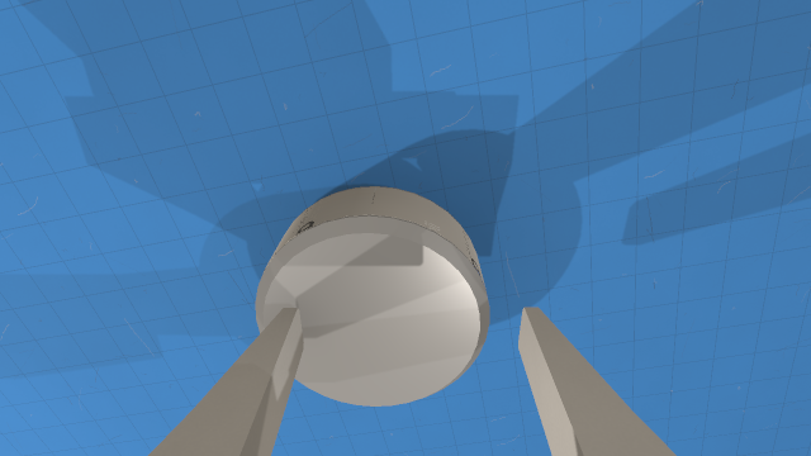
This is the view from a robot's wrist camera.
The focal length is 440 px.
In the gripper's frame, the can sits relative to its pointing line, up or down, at 1.1 cm up.
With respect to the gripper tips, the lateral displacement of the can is 1.1 cm left.
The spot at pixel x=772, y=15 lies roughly 15.6 cm from the fingertips.
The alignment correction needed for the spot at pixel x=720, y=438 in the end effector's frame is 16.2 cm right and 10.2 cm down.
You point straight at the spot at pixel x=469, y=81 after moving 2.0 cm right and 7.7 cm up.
